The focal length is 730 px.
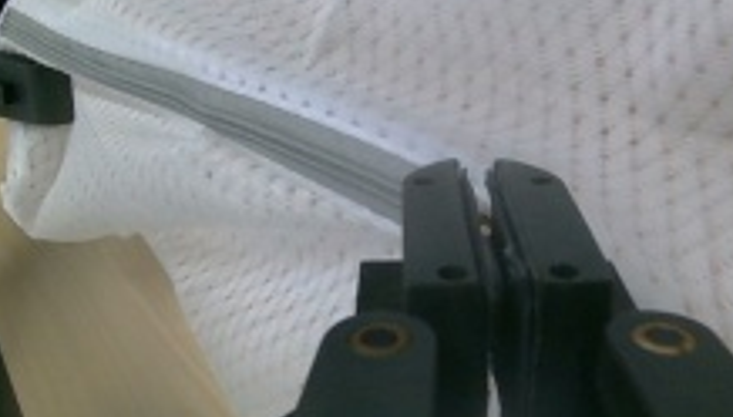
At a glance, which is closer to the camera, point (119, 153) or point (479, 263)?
point (479, 263)

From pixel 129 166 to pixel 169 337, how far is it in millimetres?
74

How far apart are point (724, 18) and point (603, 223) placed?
0.142ft

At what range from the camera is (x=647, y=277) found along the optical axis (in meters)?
0.12

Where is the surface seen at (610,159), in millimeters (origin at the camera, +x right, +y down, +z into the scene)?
(47, -9, 138)

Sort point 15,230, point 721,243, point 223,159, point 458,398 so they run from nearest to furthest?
point 458,398 < point 721,243 < point 223,159 < point 15,230

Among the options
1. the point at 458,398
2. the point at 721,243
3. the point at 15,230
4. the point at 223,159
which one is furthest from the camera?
the point at 15,230

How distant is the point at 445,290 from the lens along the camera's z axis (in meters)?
0.08

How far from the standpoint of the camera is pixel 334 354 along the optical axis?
2.68 inches

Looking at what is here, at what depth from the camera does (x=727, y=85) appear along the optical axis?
127mm

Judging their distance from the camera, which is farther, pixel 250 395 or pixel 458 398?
pixel 250 395

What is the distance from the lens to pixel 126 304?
28.9cm

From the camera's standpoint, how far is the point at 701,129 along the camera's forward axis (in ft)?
0.43

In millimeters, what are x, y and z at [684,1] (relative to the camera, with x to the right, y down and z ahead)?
(61, -39, 134)

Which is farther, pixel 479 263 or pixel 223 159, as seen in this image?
pixel 223 159

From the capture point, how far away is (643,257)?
123mm

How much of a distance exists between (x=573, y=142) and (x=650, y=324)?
0.269 feet

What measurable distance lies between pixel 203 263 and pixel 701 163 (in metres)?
0.14

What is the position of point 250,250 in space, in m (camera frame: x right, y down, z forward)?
(-0.031, 0.011, 0.201)

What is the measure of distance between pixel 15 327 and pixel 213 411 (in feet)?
0.61

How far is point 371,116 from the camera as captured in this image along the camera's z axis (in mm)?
151

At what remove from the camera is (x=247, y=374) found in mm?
200

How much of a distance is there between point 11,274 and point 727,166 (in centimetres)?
36.3
